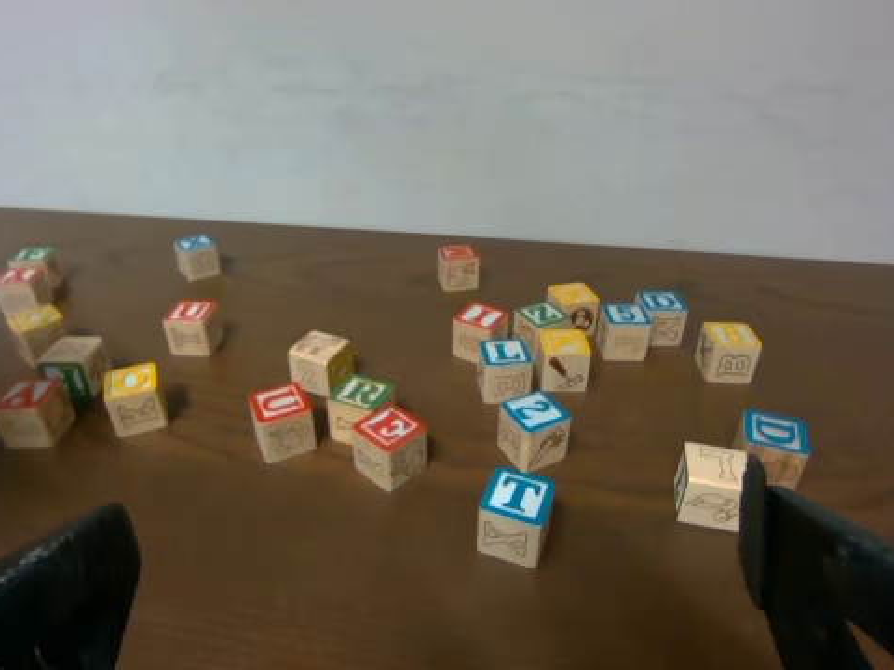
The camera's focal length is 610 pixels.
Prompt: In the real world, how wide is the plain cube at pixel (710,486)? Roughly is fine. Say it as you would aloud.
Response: three centimetres

